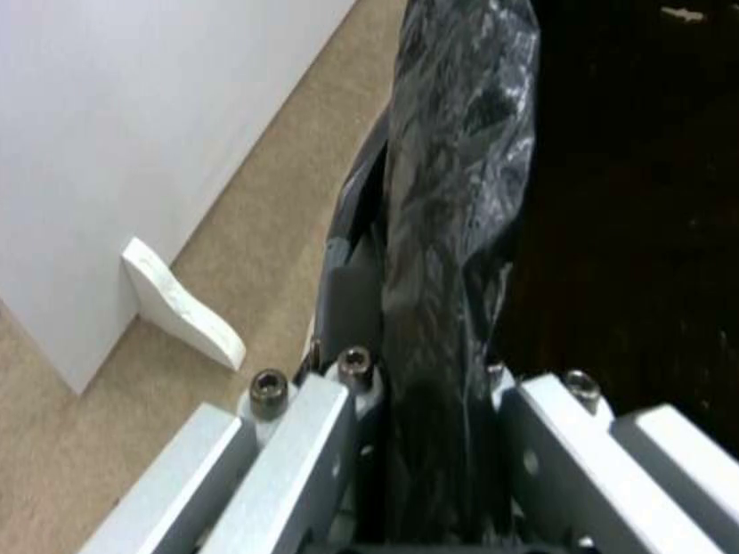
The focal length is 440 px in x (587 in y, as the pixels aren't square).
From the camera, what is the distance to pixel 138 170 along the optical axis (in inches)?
17.98

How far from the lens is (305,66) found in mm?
769

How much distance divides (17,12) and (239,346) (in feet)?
1.075

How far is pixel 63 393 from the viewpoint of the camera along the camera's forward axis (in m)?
0.497

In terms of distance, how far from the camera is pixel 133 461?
47.8cm

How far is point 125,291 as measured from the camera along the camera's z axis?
1.619 feet

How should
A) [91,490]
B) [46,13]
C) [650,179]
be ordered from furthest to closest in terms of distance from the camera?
[91,490] > [46,13] > [650,179]

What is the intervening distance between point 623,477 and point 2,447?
23.94 inches

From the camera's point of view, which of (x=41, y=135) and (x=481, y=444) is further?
(x=41, y=135)

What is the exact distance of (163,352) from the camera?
53.4cm

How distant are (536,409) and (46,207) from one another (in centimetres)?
42.7

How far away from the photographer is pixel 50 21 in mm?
320

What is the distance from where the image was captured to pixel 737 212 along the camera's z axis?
0.624ft

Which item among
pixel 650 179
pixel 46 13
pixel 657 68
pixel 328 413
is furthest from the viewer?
pixel 46 13

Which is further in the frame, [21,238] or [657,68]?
[21,238]

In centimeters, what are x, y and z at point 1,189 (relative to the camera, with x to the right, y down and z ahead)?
(-28.7, -5.1, 32.3)

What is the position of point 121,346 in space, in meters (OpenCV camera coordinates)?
(-0.309, 0.065, 0.529)

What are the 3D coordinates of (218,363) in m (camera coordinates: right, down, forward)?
(-0.189, 0.081, 0.539)

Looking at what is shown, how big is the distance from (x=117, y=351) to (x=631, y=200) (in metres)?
0.548

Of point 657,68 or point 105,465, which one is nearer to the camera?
point 657,68

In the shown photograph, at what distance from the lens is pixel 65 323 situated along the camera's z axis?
42.3 cm

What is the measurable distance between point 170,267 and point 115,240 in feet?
0.432

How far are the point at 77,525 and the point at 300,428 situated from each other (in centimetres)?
50.0
